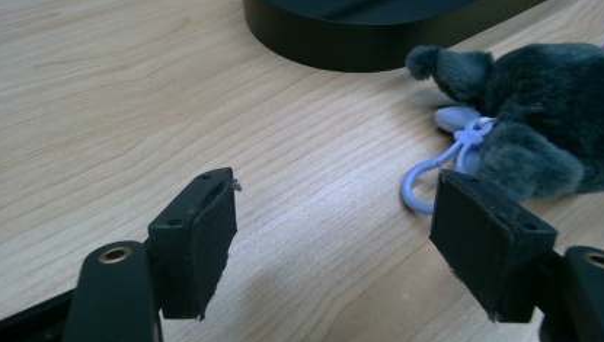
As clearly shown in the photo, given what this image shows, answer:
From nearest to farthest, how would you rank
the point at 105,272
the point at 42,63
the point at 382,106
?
the point at 105,272 → the point at 382,106 → the point at 42,63

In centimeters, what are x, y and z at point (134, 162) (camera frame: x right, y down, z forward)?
(-8.1, -0.4, 15.3)

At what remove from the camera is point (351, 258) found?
0.127 meters

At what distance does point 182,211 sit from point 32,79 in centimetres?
18.4

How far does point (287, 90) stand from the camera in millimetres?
182

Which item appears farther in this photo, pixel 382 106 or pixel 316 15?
pixel 316 15

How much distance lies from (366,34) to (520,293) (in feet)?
0.481

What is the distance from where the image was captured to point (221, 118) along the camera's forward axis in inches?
6.68

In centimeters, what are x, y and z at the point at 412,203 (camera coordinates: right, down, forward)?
(4.8, 1.4, 13.6)

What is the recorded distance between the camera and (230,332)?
0.365ft

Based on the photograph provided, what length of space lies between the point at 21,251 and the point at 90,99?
0.088 meters

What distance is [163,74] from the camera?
19.0cm

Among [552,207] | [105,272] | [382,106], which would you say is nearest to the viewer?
[105,272]

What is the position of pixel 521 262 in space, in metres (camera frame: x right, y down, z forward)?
(0.046, 0.019, 0.065)

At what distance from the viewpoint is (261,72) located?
192 millimetres

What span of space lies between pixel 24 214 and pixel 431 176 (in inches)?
7.19

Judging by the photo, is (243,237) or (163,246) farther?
(243,237)

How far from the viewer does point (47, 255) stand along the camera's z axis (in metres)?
0.126

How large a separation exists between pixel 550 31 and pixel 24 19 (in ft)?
1.207

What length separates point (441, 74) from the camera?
15.5cm

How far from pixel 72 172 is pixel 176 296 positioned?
4.51 inches

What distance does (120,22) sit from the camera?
22.2 centimetres

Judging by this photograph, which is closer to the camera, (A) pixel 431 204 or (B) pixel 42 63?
(A) pixel 431 204
